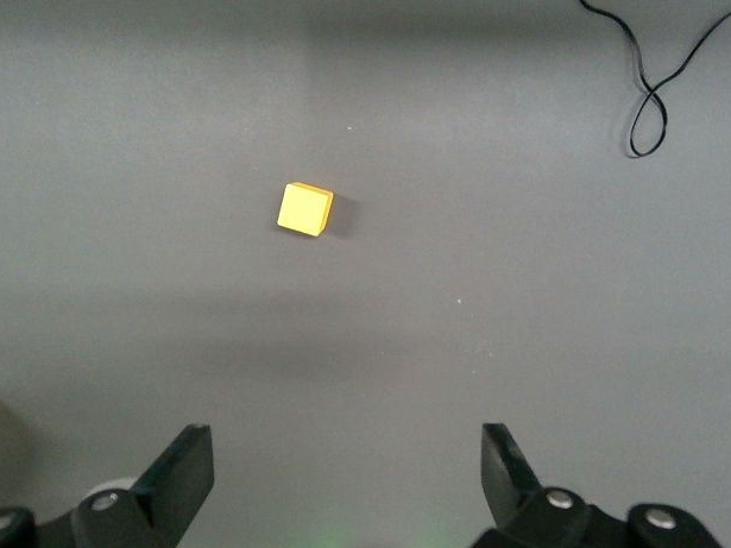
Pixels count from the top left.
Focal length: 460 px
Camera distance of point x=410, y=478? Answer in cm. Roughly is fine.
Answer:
Approximately 66 cm.
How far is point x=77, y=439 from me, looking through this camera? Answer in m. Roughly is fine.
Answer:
Approximately 0.68 m.
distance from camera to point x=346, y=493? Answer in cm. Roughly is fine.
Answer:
Approximately 67 cm.
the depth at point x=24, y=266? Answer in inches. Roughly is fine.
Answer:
Approximately 25 in.
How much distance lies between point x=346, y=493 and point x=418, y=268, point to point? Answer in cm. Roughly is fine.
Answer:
Approximately 36 cm.
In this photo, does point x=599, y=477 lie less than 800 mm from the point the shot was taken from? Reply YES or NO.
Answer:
YES.
